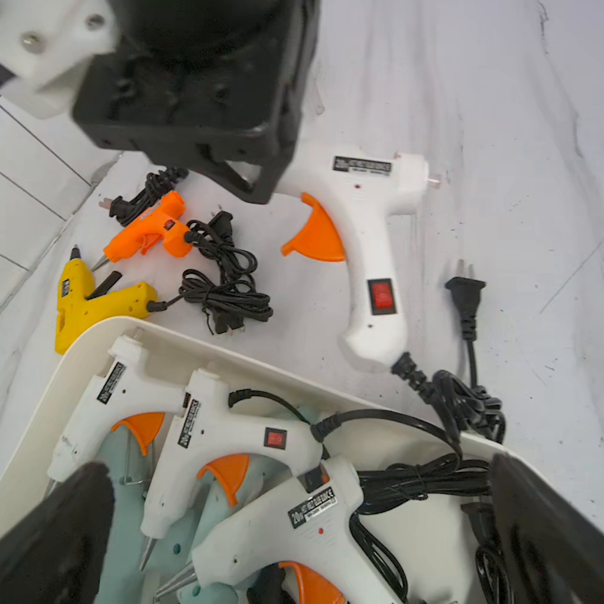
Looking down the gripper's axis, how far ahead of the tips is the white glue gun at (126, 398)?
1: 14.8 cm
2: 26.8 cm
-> 1
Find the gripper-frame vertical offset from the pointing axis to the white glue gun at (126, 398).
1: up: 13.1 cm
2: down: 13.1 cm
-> 2
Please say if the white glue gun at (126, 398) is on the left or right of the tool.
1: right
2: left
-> 2
